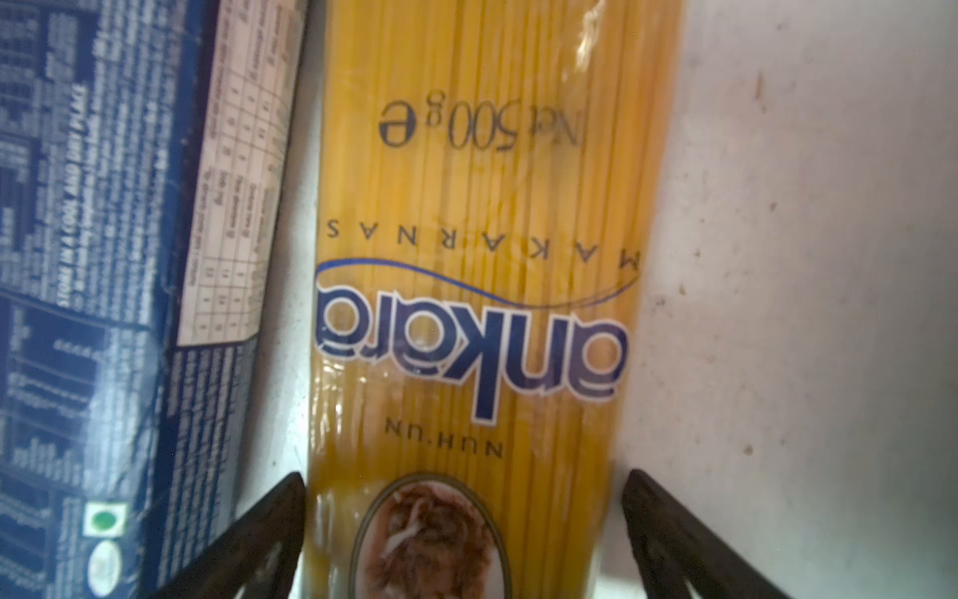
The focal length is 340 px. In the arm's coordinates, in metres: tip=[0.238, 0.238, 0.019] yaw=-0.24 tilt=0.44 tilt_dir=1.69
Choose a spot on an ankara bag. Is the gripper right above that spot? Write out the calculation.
Ankara bag: pixel (467, 259)
Where the gripper would land: (455, 489)
Gap right in the picture ≈ 0.005 m
Gap up in the picture ≈ 0.060 m
Picture right, in the arm's axes = (cos(yaw), sin(yaw)) = (cos(-0.24), sin(-0.24)) = (0.971, -0.238)
Picture up, in the arm's axes = (-sin(yaw), cos(yaw)) = (0.238, 0.971)
Move = gap right · picture right + gap up · picture up = 0.005 · (0.971, -0.238) + 0.060 · (0.238, 0.971) = (0.019, 0.057) m
New position = tip + move = (0.238, 0.238) + (0.019, 0.057) = (0.257, 0.295) m
Distance to move = √(0.019² + 0.057²) = 0.060 m
Lined up (within 0.02 m)? 0.060 ≥ 0.02, so no
